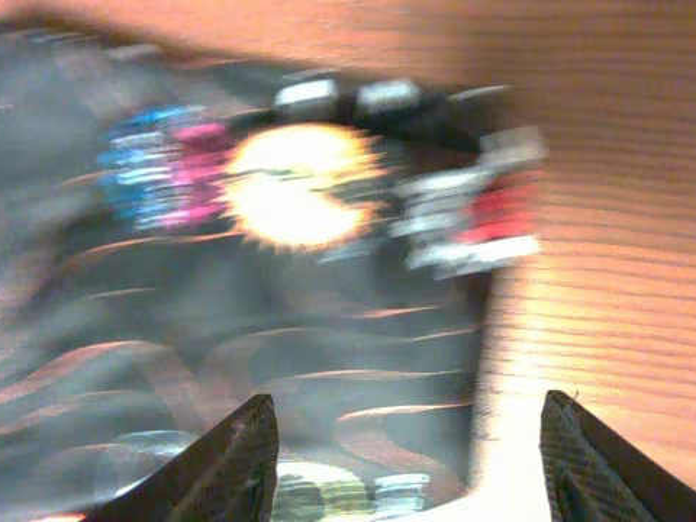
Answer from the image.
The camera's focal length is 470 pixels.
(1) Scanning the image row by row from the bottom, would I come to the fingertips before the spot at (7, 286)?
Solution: yes
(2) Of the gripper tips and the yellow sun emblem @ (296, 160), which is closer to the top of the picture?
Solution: the yellow sun emblem @ (296, 160)
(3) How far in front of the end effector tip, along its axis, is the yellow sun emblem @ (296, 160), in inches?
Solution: 3.2 in
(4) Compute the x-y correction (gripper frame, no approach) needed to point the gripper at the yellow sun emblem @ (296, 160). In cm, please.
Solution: left by 3.6 cm, up by 3.7 cm
